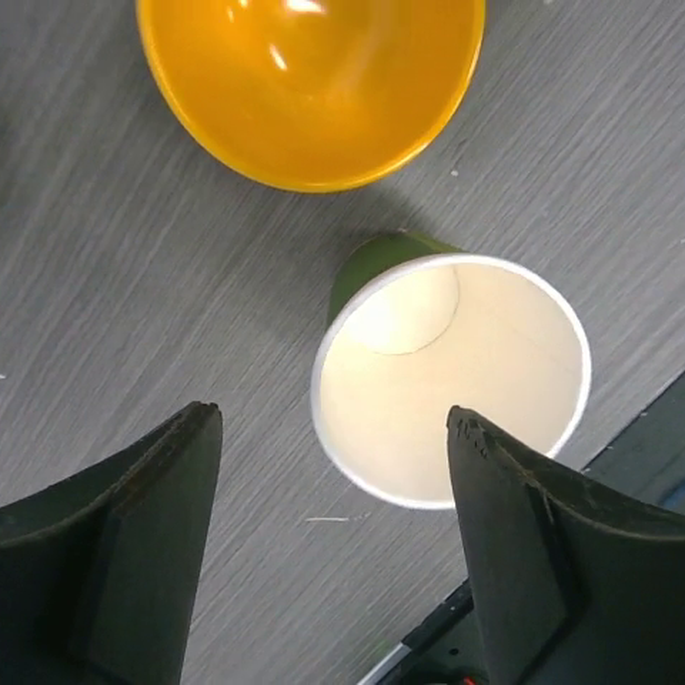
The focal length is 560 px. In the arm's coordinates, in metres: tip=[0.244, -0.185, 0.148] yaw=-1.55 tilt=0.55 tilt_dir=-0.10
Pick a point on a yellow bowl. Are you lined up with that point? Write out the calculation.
Yellow bowl: at (313, 96)
Spot straight below the gripper: (316, 294)
Offset right in the image ≈ -0.001 m
Offset up in the image ≈ 0.087 m
Image right, in the arm's axes = (cos(yaw), sin(yaw)) = (cos(-1.55), sin(-1.55)) = (0.021, -1.000)
Image up, in the arm's axes = (-sin(yaw), cos(yaw)) = (1.000, 0.021)
Move = offset right · image right + offset up · image up = -0.001 · (0.021, -1.000) + 0.087 · (1.000, 0.021) = (0.087, 0.003) m
New position = tip + move = (0.244, -0.185) + (0.087, 0.003) = (0.331, -0.182) m
Distance to move = √(0.087² + 0.003²) = 0.087 m
Lined up (within 0.02 m)? 0.087 ≥ 0.02, so no
